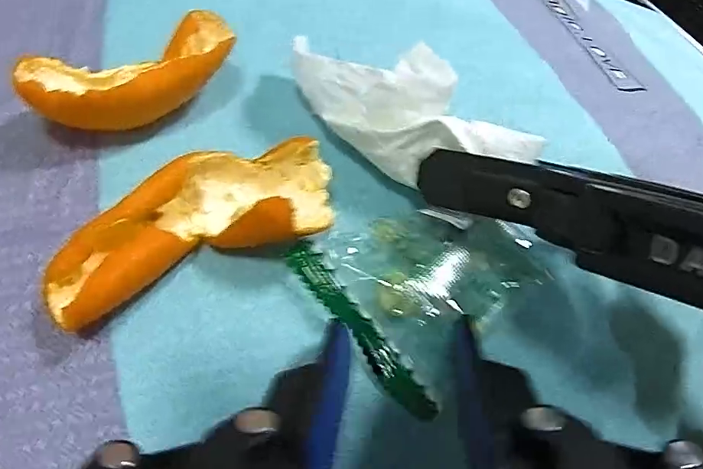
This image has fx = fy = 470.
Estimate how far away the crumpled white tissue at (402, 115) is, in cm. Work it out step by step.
Physical span ≈ 4.2 cm
Opposite edges: (368, 160), (446, 61)
Span in pixels = √((446 - 368)² + (160 - 61)²) = 126 px
Distance = focal length · physical span / span in pixels = 470 · 4.2 / 126 = 15.7 cm
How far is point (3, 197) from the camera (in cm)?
10.7
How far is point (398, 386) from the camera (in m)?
0.122
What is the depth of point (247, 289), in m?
0.124
